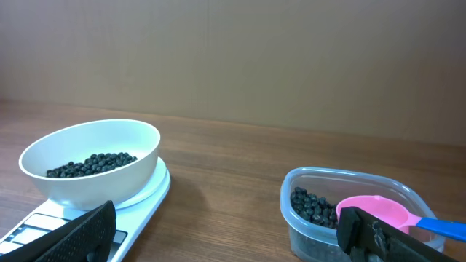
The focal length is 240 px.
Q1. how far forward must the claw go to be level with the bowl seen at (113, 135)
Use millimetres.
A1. Approx. 282 millimetres.

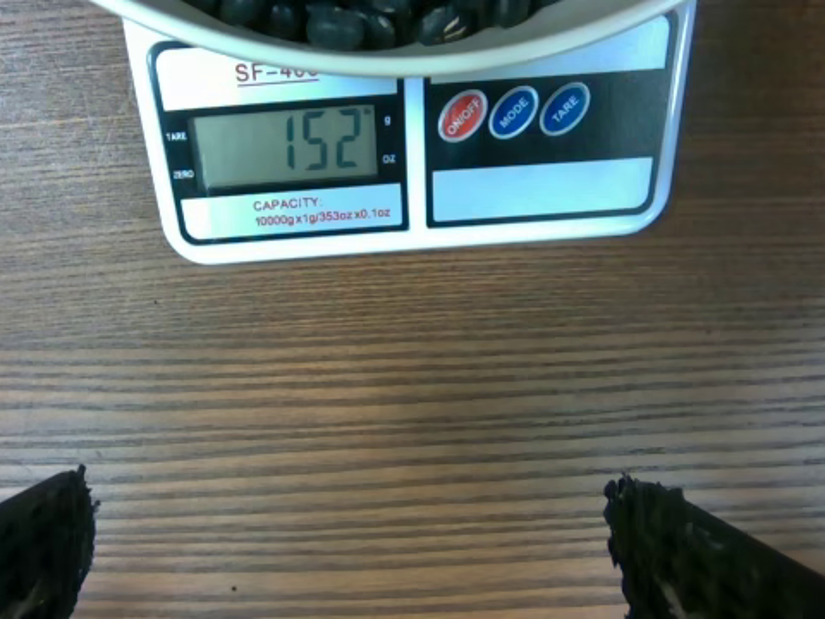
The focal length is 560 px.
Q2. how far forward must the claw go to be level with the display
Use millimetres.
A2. Approx. 92 millimetres.

